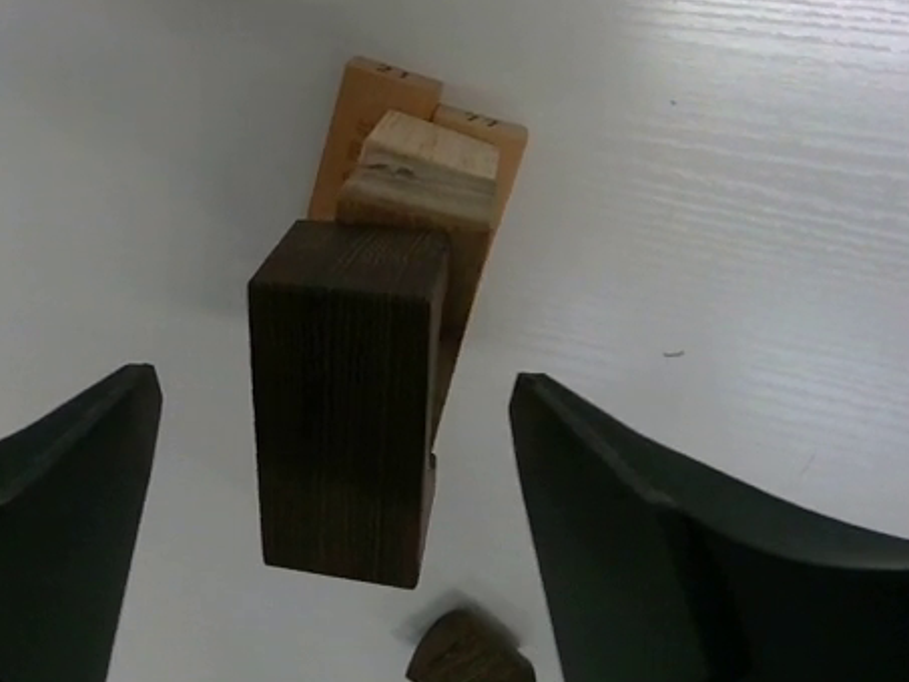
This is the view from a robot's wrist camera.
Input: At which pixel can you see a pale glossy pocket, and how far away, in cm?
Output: Not found.
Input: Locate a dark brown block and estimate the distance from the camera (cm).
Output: (348, 392), 12.8 centimeters
